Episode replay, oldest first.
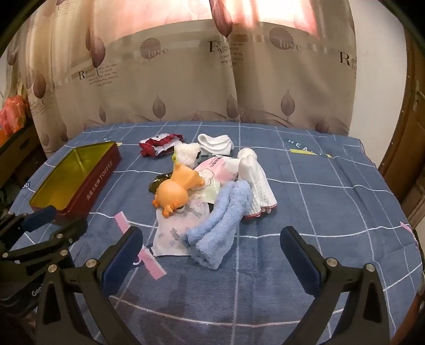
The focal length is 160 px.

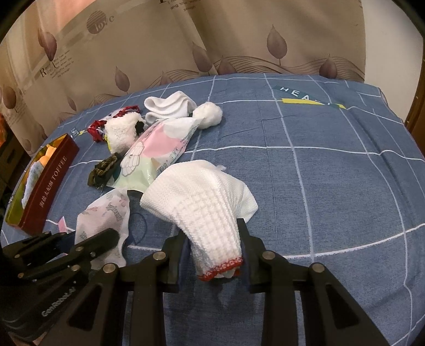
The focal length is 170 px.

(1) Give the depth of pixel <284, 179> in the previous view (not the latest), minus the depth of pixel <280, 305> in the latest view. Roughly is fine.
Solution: 0.26 m
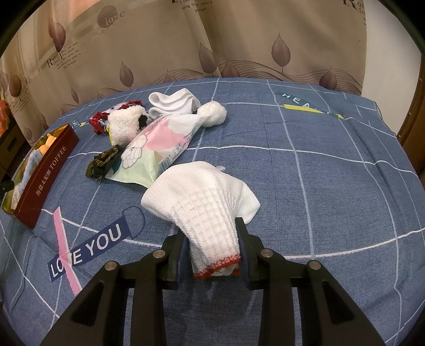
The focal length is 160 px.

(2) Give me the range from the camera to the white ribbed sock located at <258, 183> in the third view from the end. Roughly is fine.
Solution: 0.21 m
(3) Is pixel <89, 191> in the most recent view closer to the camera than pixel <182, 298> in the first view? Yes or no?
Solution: No
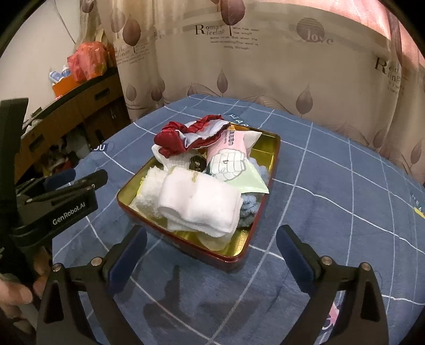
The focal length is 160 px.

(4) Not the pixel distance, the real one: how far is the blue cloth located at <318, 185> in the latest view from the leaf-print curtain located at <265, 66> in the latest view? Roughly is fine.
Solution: 0.37 m
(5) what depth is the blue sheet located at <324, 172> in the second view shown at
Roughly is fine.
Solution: 0.16 m
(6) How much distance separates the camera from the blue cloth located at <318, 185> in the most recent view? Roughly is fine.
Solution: 0.24 m
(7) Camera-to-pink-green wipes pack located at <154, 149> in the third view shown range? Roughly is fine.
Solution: 0.16 m
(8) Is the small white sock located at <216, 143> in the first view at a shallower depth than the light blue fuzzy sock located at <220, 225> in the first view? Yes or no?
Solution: No
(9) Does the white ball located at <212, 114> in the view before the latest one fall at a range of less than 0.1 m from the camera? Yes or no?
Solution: No
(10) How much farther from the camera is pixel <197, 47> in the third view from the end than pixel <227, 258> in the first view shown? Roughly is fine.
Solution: 0.12 m
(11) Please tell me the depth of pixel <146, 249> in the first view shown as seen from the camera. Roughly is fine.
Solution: 0.20 m
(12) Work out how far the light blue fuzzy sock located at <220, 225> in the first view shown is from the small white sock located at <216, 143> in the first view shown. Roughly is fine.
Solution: 0.22 m
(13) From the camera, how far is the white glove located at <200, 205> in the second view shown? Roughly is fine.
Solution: 0.10 m
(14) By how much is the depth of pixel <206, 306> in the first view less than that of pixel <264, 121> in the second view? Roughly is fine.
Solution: 0.09 m
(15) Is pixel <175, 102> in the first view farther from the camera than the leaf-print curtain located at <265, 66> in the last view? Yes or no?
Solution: Yes
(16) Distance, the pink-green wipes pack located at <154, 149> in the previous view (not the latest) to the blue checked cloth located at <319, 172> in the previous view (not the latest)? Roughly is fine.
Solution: 0.18 m
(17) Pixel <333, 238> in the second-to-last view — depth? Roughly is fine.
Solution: 0.11 m
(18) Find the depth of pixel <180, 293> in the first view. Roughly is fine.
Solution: 0.15 m
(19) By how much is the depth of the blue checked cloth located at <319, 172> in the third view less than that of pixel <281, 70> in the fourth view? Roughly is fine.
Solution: 0.20 m
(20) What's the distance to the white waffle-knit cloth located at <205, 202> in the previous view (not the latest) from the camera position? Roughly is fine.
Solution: 0.10 m
